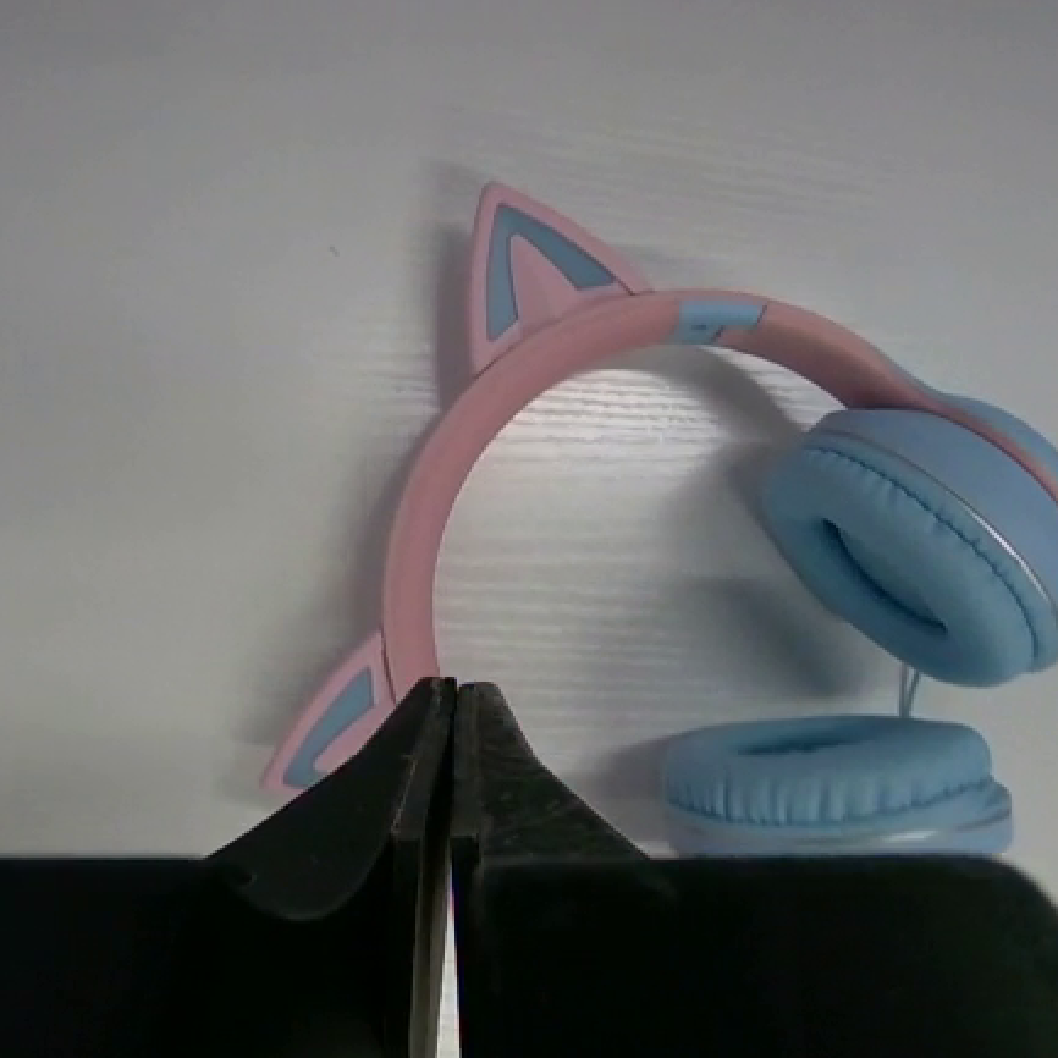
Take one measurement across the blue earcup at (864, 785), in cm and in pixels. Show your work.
Physical size ~ 8.4 cm
Endpoints: (663, 785), (1000, 785)
Size in the image = 1000 - 663 = 337 px
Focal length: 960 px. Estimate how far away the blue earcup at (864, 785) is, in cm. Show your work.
Distance = focal length * physical size / size in the image = 960 * 8.4 / 337 = 23.9 cm
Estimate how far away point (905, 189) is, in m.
0.299
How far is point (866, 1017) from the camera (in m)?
0.031
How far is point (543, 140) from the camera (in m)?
0.273
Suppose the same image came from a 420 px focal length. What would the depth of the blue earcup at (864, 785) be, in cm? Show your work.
Distance = focal length * physical size / size in the image = 420 * 8.4 / 337 = 10.5 cm
